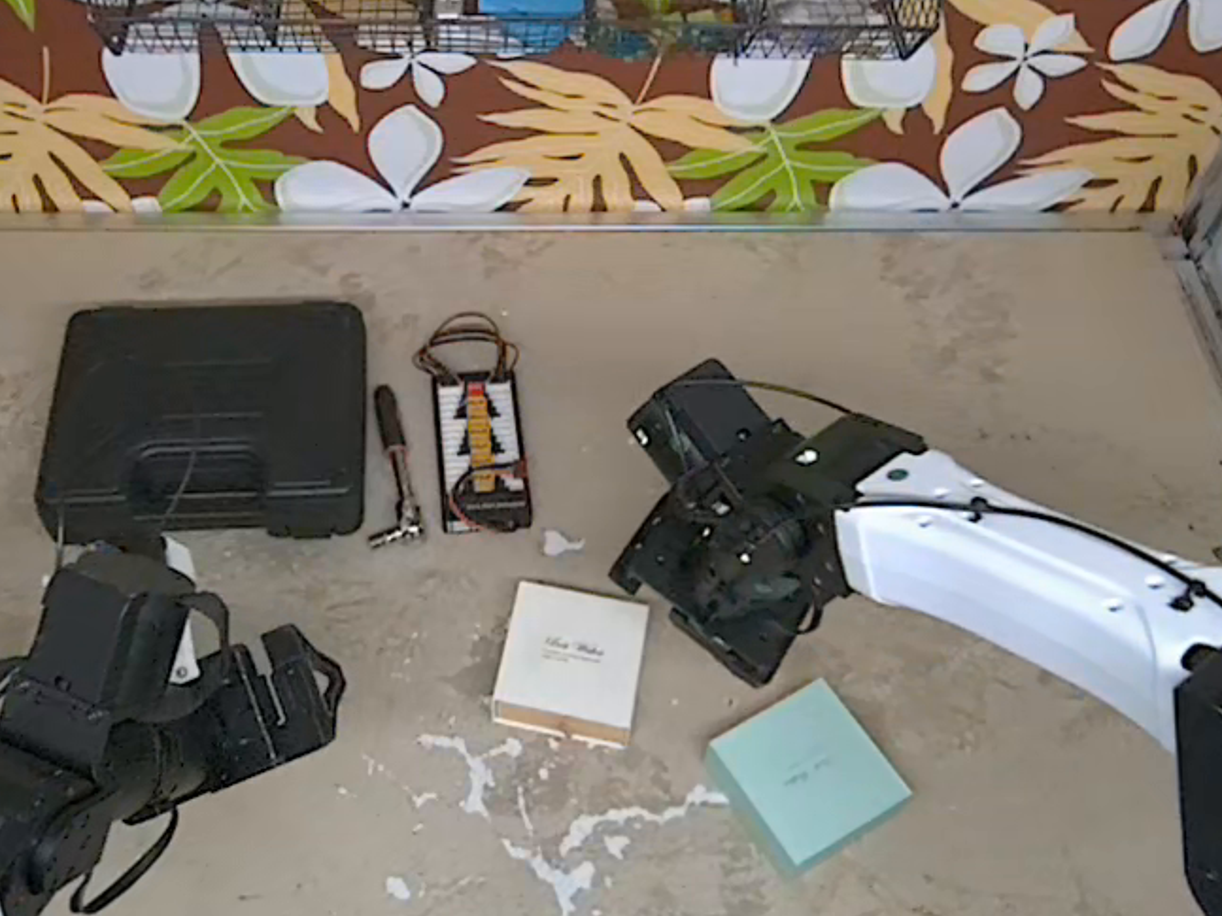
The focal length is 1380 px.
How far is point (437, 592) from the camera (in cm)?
100.2
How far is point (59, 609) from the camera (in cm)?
60.9
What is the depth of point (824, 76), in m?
1.149
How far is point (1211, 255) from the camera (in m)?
1.274
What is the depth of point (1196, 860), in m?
0.513
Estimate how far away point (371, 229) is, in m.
1.245
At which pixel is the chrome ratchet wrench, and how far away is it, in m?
(391, 431), 1.079 m
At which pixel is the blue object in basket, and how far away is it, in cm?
(533, 4), 96.6 cm
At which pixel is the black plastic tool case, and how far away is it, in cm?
(182, 416), 103.3 cm
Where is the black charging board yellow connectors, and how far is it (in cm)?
(484, 484), 104.0 cm
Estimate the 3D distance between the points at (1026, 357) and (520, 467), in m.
0.445
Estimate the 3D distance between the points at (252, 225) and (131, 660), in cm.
70.2
